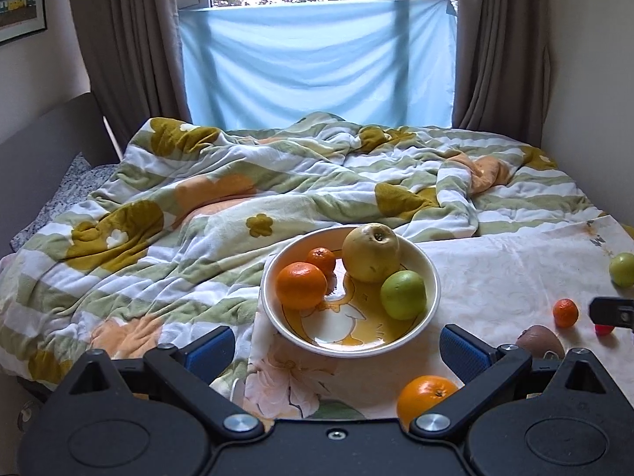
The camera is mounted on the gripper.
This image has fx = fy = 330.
[request] If crop_x is updated from the green fruit seen at <403, 293>'s center x to the small orange fruit seen at <301, 283>'s center x, does the crop move toward the right or left?
Options: right | left
[reply] left
[request] Going left to right through the image, is the green fruit seen at <403, 293> the first of the small orange fruit seen at <301, 283> and the green fruit seen at <403, 293> you would count?
Options: yes | no
[reply] no
